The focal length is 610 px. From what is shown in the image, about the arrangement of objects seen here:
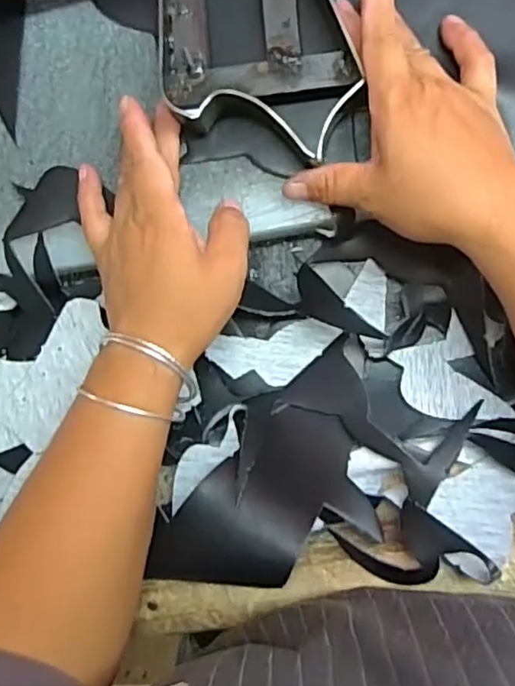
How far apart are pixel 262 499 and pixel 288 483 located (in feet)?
0.060

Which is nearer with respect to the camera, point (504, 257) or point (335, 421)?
point (504, 257)

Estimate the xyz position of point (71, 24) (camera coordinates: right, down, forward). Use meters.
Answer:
(-0.119, -0.203, 0.388)

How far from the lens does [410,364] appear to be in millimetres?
393

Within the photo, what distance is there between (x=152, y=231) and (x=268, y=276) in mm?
102

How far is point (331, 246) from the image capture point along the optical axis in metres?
0.405

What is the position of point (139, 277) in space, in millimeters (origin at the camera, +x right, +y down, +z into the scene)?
(-65, -36, 338)

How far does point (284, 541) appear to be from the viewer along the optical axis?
34.2 centimetres

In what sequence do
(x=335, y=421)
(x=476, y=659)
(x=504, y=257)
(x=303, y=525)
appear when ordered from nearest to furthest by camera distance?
1. (x=476, y=659)
2. (x=504, y=257)
3. (x=303, y=525)
4. (x=335, y=421)

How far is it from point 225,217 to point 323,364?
0.116 meters

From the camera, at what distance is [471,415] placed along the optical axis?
0.368 m

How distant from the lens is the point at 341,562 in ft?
1.197

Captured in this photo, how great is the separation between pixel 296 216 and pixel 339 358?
9.5 cm

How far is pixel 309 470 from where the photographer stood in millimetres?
365

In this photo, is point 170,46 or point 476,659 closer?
point 476,659

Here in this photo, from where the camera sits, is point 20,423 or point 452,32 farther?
point 20,423

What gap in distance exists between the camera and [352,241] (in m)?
0.399

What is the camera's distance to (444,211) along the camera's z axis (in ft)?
1.008

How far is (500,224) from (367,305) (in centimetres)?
12.1

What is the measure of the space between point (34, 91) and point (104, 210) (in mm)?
95

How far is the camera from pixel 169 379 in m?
0.333

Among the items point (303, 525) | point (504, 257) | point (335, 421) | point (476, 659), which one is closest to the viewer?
point (476, 659)

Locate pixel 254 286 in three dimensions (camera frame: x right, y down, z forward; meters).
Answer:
(-0.002, -0.038, 0.415)
